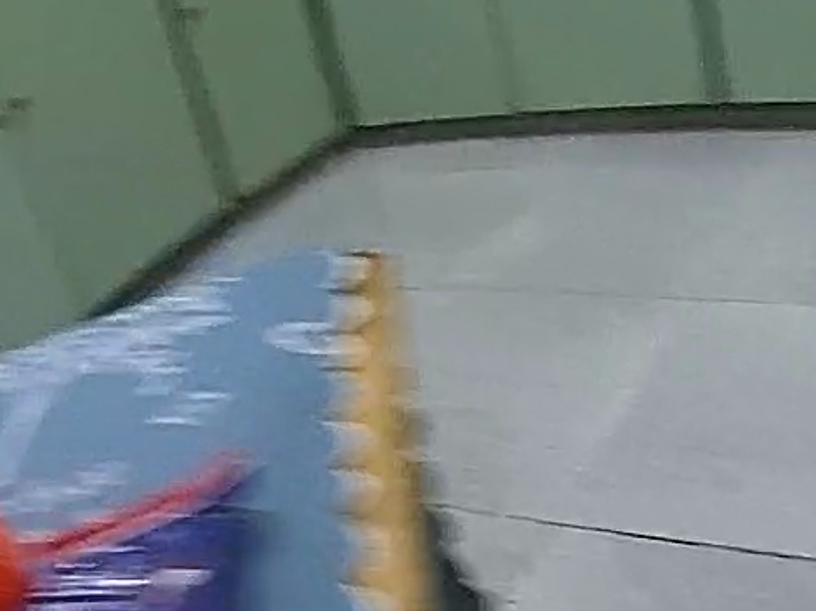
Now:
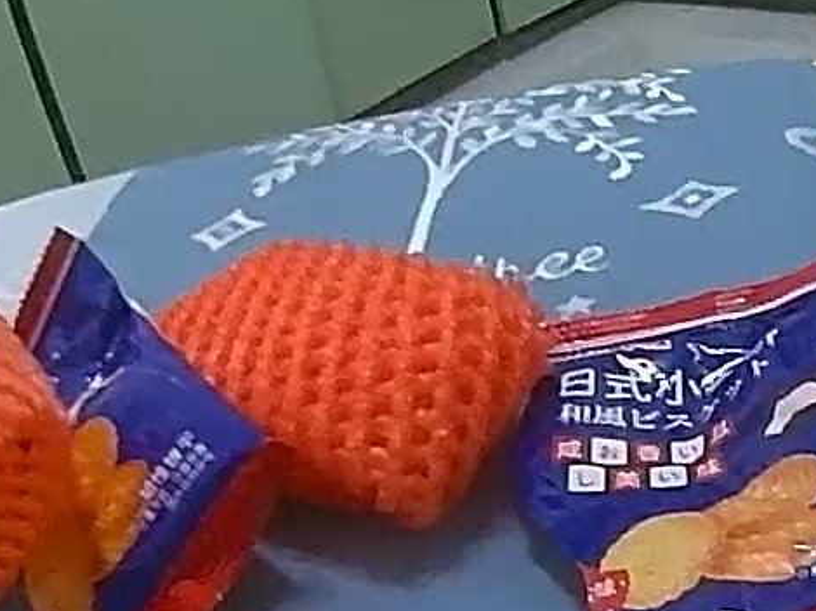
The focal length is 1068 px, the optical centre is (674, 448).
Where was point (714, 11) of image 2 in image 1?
[431, 147]
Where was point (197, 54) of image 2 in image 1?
out of view
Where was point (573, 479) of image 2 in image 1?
out of view
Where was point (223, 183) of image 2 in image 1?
out of view
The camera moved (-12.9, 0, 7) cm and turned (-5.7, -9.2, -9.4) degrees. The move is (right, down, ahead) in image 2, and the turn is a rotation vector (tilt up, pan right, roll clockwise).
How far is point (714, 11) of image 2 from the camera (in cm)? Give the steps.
Same point in image 1: (431, 147)
Lens distortion: too large to triangulate
Estimated depth ≈ 221.3 cm
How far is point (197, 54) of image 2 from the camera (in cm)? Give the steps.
Same point in image 1: out of view, so can't triangulate
Estimated depth ≈ 149.5 cm
